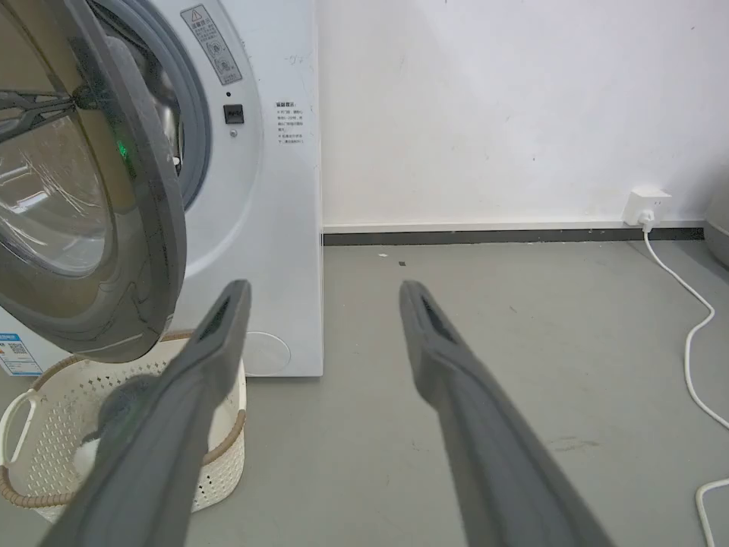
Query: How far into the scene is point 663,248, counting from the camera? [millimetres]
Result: 1149 mm.
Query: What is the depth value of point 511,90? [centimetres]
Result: 91.4 cm.
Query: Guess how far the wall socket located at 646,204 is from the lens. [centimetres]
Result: 108.1 cm.
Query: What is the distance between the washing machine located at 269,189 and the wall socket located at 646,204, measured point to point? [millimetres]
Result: 1082 mm.
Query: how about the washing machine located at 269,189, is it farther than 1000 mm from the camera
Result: No.
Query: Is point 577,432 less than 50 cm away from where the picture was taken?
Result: No.
